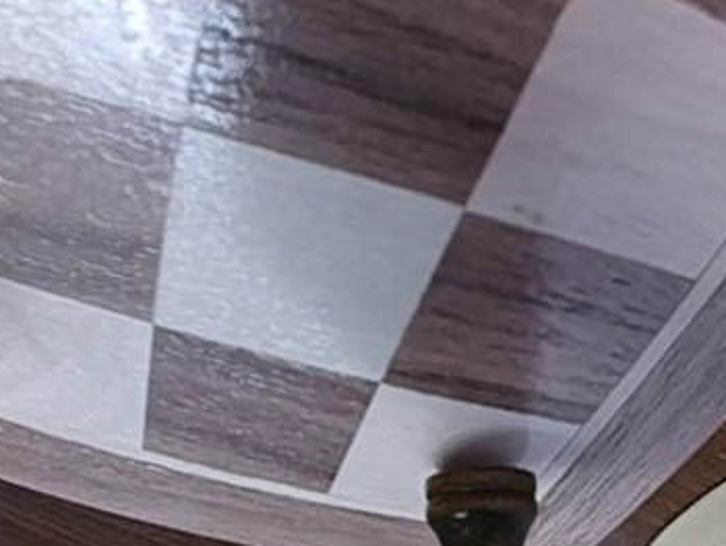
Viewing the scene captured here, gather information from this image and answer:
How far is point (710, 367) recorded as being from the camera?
88 mm

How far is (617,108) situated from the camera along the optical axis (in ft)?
0.21

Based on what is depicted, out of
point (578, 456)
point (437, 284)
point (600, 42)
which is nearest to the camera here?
point (600, 42)

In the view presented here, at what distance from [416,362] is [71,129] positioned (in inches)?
1.98

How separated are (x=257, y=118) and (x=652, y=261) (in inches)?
1.84

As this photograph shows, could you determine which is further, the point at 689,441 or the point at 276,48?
the point at 689,441

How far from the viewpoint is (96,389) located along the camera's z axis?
0.10 meters

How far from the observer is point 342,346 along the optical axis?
3.45 inches

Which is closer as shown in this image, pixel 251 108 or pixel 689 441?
pixel 251 108

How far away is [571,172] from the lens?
0.07 m

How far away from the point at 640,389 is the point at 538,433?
16 mm

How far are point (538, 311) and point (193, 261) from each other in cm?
4.1

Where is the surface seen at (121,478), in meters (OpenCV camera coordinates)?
(-0.042, 0.035, 0.113)

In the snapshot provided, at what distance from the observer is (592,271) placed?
0.08 metres

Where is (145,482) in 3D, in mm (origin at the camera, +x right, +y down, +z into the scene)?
(-38, 35, 113)

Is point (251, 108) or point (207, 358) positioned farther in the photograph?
point (207, 358)

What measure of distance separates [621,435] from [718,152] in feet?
0.16

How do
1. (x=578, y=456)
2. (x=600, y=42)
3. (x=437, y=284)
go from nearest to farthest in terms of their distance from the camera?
(x=600, y=42) → (x=437, y=284) → (x=578, y=456)

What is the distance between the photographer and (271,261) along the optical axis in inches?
3.12

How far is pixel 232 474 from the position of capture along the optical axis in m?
0.11

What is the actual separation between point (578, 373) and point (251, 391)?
0.04m

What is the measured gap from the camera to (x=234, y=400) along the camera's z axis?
9.6 cm

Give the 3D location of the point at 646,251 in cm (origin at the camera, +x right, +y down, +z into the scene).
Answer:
(3.2, -0.2, 7.5)
